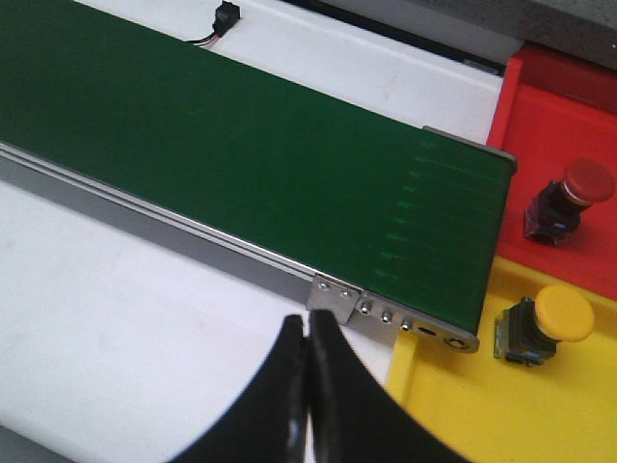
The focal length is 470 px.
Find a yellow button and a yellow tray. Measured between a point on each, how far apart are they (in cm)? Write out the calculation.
Yellow button: at (549, 323), depth ≈ 30.6 cm
Yellow tray: at (453, 416), depth ≈ 34.4 cm
Offset across the image ≈ 9.0 cm
Depth offset = 34.4 − 30.6 = 3.8 cm
Straight-line distance = √(offset across the image² + depth offset²) = √(9.0² + 3.8²) = 9.8 cm
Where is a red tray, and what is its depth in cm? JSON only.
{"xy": [549, 107], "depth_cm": 50.0}
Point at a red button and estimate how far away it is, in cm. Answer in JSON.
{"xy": [574, 193], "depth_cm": 36.0}
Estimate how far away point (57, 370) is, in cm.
33.6
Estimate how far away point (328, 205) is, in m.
0.341
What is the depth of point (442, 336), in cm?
31.1
